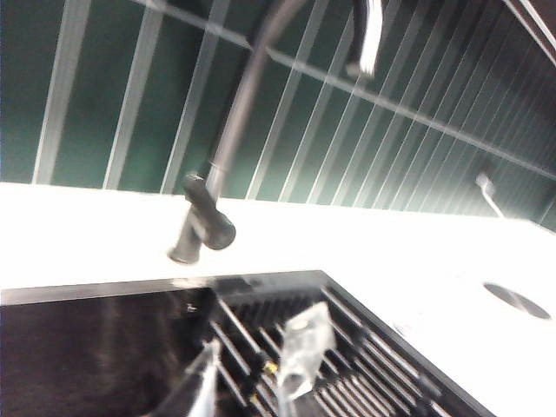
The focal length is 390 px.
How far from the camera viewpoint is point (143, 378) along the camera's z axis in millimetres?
490

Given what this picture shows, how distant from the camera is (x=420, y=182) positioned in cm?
102.0

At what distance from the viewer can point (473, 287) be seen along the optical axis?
0.883 meters

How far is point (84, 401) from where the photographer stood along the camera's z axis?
17.53 inches

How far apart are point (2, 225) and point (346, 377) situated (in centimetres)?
46.1

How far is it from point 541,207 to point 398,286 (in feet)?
4.757

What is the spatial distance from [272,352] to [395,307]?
8.89 inches

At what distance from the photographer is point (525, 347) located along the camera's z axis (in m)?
0.678

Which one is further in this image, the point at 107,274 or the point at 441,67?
the point at 441,67

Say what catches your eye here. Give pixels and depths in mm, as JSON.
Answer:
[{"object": "faucet", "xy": [207, 221], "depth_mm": 445}]

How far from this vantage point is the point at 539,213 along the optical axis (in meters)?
1.822

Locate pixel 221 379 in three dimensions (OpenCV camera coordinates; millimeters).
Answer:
(-76, 199, 465)

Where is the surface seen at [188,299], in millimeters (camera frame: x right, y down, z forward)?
(-117, 109, 481)

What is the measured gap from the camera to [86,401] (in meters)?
0.447

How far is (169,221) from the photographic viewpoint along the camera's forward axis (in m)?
0.577

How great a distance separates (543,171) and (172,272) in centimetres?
161.4

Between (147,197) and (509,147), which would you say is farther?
(509,147)

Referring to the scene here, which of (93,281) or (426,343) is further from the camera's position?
(426,343)
